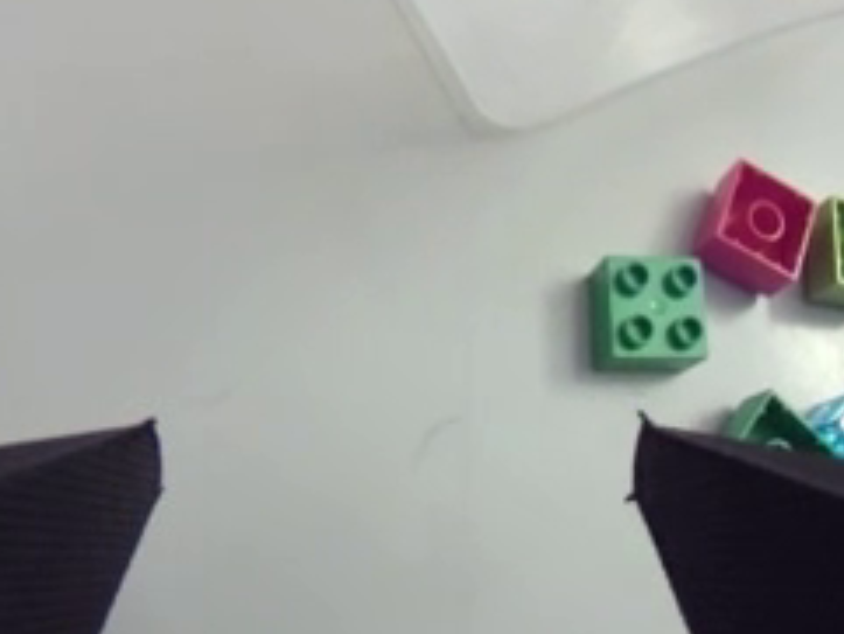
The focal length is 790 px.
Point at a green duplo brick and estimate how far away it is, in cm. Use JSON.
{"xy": [649, 313], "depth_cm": 22.6}
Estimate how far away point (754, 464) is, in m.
0.075
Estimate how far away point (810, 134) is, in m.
0.274
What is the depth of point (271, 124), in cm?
25.9
